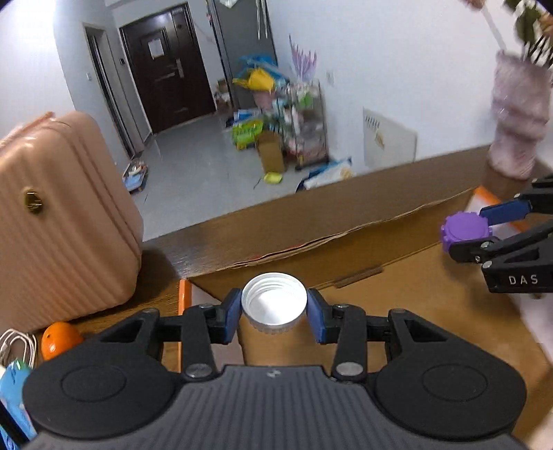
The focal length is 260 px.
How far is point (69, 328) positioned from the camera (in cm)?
21.8

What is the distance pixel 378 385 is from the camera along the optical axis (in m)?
0.050

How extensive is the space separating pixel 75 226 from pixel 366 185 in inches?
15.61

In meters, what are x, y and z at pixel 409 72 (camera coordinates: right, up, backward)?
(0.538, 0.633, -0.787)

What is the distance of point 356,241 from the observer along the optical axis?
23.6cm

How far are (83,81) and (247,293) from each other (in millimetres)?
3010

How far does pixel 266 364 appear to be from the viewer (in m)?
0.209

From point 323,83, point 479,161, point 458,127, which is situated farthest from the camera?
point 323,83

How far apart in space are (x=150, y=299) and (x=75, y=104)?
8.176 feet

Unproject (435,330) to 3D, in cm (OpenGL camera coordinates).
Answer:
(5.6, -3.5, -7.3)

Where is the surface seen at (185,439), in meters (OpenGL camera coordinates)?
(-0.017, -0.039, -0.034)

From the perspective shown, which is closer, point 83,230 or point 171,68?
point 83,230

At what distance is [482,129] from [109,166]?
0.936m

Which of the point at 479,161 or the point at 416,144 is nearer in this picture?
the point at 479,161

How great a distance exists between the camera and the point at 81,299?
0.240 metres

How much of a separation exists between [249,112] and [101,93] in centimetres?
186.8

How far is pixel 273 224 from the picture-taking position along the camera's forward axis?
35.8 cm

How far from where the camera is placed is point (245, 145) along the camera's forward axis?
2462 millimetres

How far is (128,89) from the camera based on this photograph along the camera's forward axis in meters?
3.131

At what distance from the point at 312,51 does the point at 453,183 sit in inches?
65.11

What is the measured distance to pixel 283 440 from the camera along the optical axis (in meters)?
0.036

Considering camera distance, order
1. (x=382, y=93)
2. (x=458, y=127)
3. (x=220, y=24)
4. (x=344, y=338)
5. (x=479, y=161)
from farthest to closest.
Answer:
(x=220, y=24), (x=382, y=93), (x=458, y=127), (x=479, y=161), (x=344, y=338)
